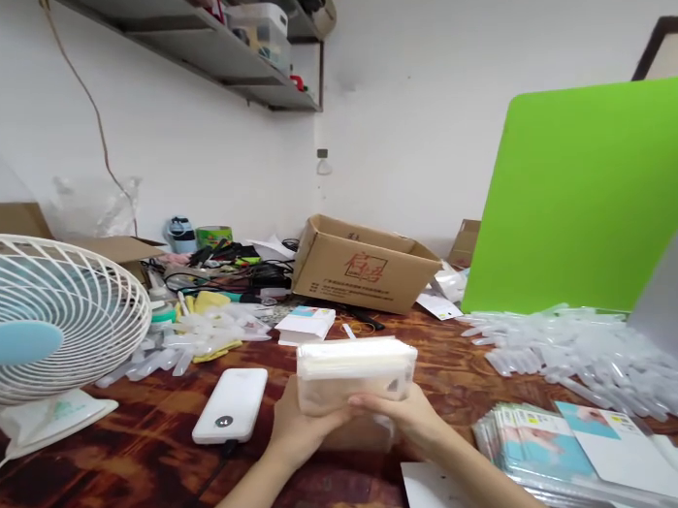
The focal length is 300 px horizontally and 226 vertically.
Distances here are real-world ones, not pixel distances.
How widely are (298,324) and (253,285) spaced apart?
11.62 inches

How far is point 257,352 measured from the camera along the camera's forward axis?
564 millimetres

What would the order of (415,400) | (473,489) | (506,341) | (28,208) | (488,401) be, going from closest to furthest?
(473,489) < (415,400) < (488,401) < (506,341) < (28,208)

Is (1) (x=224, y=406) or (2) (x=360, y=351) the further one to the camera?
(1) (x=224, y=406)

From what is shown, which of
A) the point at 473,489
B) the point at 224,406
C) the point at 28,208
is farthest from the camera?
the point at 28,208

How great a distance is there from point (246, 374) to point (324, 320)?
0.244 metres

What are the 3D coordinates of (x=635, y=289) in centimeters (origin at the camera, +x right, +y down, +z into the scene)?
(63.5, 10.1, 64.0)

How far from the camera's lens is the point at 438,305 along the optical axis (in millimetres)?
772

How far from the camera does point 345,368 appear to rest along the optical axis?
11.24 inches

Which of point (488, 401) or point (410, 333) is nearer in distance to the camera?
point (488, 401)

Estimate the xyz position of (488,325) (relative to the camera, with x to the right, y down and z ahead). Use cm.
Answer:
(34.8, 22.0, 68.2)

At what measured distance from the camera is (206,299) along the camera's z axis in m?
0.681

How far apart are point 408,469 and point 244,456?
0.192 metres

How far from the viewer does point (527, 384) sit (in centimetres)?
47.5

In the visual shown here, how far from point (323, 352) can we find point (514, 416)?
0.933 ft

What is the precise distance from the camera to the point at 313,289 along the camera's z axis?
70.0 centimetres

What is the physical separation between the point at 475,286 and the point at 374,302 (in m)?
0.255

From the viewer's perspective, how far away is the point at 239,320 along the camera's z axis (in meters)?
0.623

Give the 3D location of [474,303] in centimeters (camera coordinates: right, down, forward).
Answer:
(34.7, 16.7, 76.1)

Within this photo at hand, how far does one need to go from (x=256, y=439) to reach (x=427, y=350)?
373 millimetres

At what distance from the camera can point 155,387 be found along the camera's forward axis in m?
0.442

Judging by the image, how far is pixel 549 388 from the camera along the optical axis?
46.9 centimetres

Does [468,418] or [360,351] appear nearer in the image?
[360,351]
